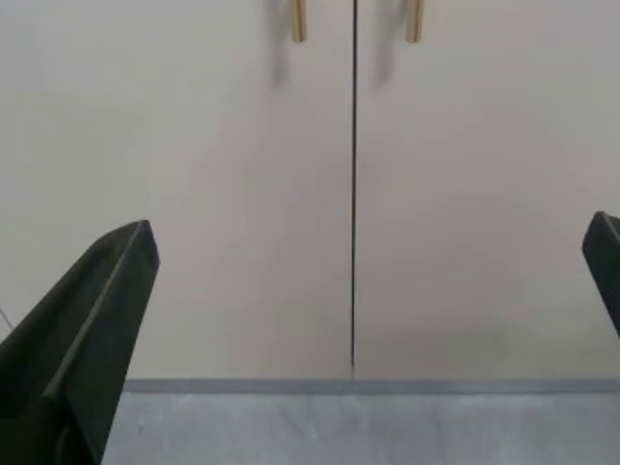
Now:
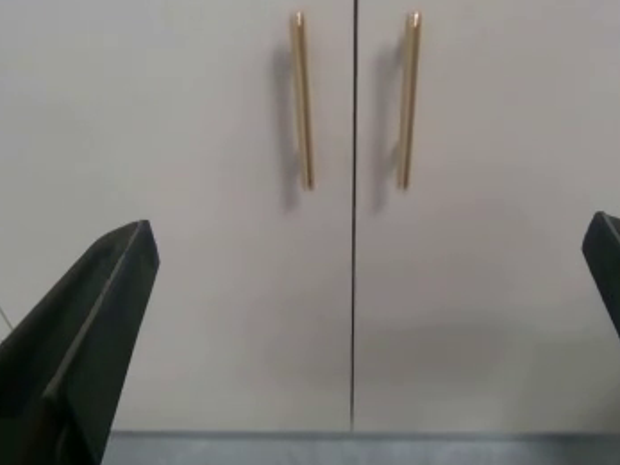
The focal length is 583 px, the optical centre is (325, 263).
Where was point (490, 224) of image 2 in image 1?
[516, 103]
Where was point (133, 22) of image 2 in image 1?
out of view
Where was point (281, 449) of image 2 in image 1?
[275, 407]
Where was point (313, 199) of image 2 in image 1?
[306, 68]
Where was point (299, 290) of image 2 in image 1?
[291, 195]
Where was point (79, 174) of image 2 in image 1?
[27, 35]
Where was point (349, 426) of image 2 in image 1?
[349, 374]
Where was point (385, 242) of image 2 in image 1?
[391, 128]
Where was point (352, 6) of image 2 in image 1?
out of view
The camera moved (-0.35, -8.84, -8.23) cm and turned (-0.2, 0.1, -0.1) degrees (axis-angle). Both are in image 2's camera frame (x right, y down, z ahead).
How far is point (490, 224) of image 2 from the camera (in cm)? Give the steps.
Same point in image 1: (516, 103)
Lens distortion: small
With the camera's turn undone = (516, 103) rotated by (0.2, -0.1, 0.1) degrees = (515, 101)
Shift in y = 101 − 224 = -123 px
Pixels from centre = 101 − 263 = -162 px
Depth = (focal length × move down − pixels from centre × move ahead) ÷ shift = (583 × (-8.84) − (-162) × (-8.23)) ÷ (-123) = (-5153.72 − 1333.26) ÷ (-123) = -6486.98 ÷ (-123) = 52.7 cm
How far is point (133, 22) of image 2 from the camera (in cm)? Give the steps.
Same point in image 1: out of view, so can't triangulate
Depth ≈ 39.9 cm
